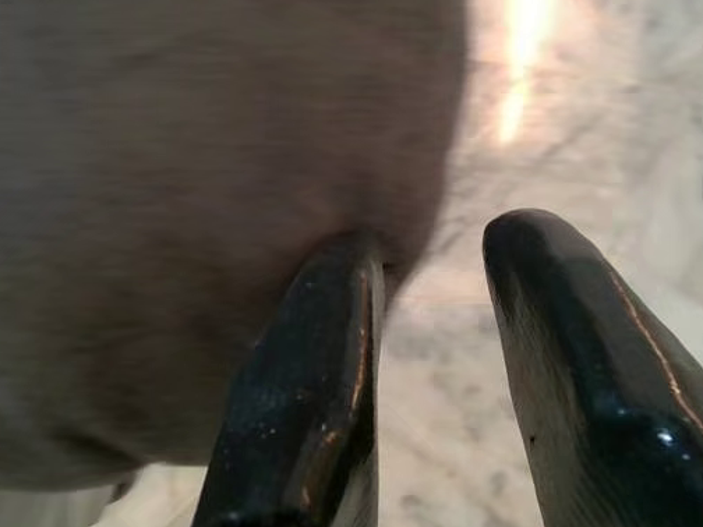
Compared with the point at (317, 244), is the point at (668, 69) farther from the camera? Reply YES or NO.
YES
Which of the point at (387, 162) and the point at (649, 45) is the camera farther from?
the point at (649, 45)
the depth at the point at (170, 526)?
657 millimeters
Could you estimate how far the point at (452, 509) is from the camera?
702 millimeters
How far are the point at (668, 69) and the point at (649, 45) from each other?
47 millimeters
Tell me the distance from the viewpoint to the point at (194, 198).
88 millimeters
